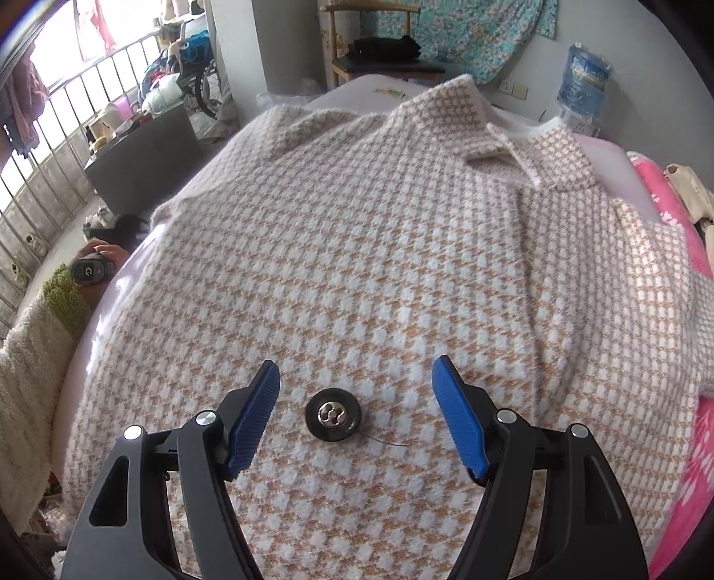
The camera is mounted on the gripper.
Along the camera's viewing axis, the spot at pixel <399, 254> is 17 cm out.
The distance from the camera to the spot at pixel <258, 412> is 9 cm.
From the viewpoint of this photo, the black button at <334, 415> is 12 cm away.
